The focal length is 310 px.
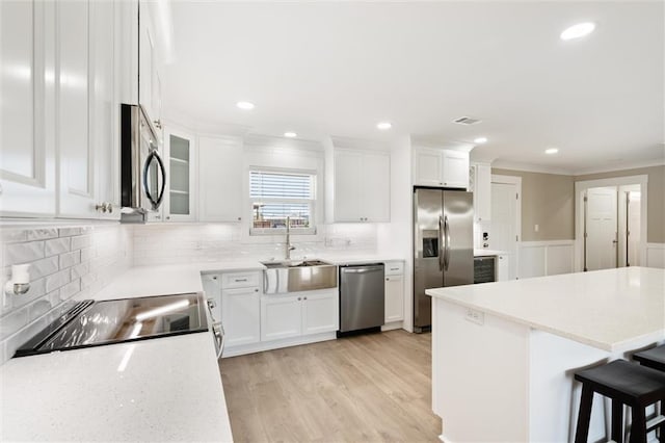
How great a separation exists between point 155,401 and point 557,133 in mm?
4570

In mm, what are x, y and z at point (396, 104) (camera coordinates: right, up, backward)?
(572, 1046, -2791)

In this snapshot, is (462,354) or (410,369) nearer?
(462,354)

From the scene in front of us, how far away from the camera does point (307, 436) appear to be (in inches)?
78.7

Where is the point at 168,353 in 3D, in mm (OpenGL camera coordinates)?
(-557, -448, -1062)

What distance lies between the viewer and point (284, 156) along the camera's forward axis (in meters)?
4.05

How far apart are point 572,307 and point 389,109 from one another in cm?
210

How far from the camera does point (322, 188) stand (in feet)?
14.0

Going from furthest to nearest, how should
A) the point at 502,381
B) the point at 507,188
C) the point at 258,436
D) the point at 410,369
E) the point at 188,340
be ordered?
1. the point at 507,188
2. the point at 410,369
3. the point at 258,436
4. the point at 502,381
5. the point at 188,340

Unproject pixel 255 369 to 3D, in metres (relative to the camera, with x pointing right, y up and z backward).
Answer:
(-0.73, -1.39, -2.93)

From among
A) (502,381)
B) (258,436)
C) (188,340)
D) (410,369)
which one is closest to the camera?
(188,340)

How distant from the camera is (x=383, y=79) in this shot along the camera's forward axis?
229 cm

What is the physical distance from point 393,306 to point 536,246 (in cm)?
373

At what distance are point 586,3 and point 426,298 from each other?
3138 millimetres

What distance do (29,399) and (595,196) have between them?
8631 millimetres

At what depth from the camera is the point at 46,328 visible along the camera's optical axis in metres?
1.22

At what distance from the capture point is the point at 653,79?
232 cm

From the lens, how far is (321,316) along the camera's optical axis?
11.7 ft

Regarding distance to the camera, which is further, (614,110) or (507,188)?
(507,188)

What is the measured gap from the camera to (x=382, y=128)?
11.5 ft

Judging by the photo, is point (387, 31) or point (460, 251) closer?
point (387, 31)

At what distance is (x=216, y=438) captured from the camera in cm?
64

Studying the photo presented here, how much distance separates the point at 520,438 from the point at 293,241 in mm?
3048
